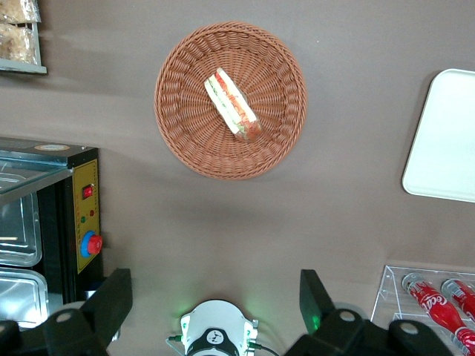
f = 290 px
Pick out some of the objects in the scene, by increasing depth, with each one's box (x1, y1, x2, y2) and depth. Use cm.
1. packaged bread: [205, 67, 262, 142]; 51.2 cm
2. black toaster oven: [0, 137, 104, 329]; 53.6 cm
3. packaged bread: [0, 24, 38, 65]; 53.7 cm
4. clear plastic bin: [0, 172, 42, 267]; 54.1 cm
5. clear plastic bin: [0, 268, 48, 329]; 57.0 cm
6. round wicker basket: [154, 22, 307, 179]; 57.7 cm
7. red soda bottle: [402, 273, 475, 356]; 61.2 cm
8. white tray: [402, 69, 475, 202]; 62.3 cm
9. clear plastic bin: [371, 266, 475, 356]; 72.6 cm

